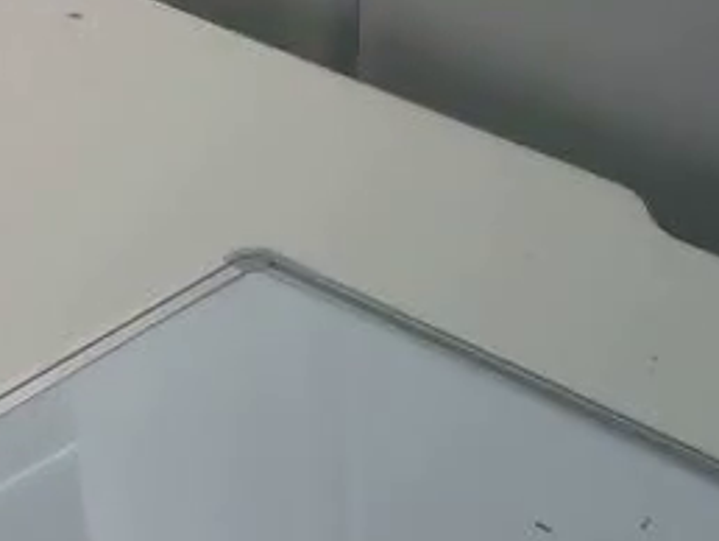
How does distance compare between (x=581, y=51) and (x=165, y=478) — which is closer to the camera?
(x=165, y=478)

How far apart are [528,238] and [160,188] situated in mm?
201

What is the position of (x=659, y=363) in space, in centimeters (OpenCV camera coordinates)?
(14.0, 4.4, 79.5)

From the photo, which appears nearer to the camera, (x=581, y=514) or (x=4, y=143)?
(x=581, y=514)

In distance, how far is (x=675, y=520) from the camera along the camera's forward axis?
27.24 inches

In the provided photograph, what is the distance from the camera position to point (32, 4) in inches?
44.54

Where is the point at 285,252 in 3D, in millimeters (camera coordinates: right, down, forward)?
(-38, -9, 869)

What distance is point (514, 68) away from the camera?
1.020 metres

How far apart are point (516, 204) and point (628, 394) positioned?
18.0cm

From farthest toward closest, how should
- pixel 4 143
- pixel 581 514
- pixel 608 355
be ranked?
pixel 4 143 → pixel 608 355 → pixel 581 514

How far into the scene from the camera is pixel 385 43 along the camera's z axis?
108.6 cm

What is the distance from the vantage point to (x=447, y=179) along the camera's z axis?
947 millimetres

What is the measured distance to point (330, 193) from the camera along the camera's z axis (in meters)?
0.928

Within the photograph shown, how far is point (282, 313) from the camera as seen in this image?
0.819 m

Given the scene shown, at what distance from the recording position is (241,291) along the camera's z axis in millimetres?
835

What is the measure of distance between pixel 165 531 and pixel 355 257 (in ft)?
0.770

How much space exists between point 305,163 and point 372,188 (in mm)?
46

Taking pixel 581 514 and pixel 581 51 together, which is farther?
pixel 581 51

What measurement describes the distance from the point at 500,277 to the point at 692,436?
6.03 inches

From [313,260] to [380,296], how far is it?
4.7 cm

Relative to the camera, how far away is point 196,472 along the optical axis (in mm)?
713

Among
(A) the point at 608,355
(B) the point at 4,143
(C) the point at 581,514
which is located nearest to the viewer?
(C) the point at 581,514

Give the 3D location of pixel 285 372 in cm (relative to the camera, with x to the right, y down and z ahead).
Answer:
(-3.4, 4.7, 77.8)
